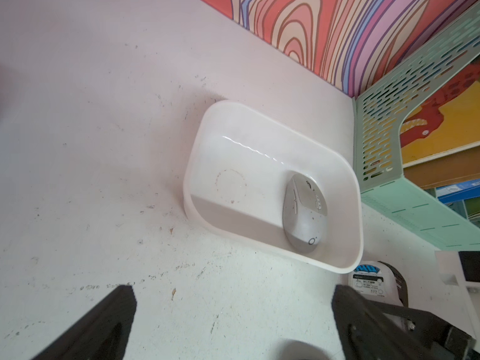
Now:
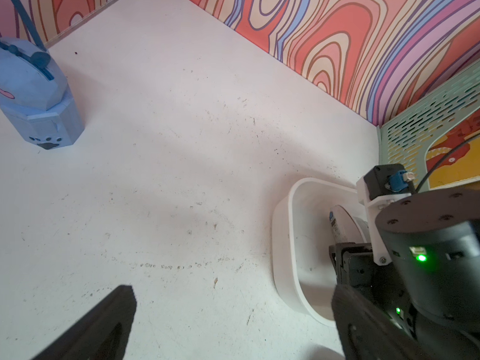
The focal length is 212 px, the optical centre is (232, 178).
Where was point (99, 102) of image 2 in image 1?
[13, 93]
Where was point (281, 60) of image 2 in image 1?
[247, 27]
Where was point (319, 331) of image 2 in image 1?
[289, 325]
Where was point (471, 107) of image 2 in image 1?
[447, 74]
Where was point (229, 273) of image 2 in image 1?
[189, 280]
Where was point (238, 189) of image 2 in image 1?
[197, 184]
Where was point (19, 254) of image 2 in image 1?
out of view
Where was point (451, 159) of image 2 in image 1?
[424, 132]
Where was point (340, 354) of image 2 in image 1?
[313, 345]
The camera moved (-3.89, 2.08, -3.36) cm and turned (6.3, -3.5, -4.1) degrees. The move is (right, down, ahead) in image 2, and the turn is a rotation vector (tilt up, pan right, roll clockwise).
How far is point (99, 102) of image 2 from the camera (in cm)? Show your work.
Same point in image 1: (13, 93)
Lens distortion: small, but non-square pixels can throw off triangulation
Depth ≈ 28.8 cm
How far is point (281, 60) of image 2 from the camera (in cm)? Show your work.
Same point in image 1: (247, 27)
Lens distortion: small, but non-square pixels can throw off triangulation
Depth ≈ 53.1 cm
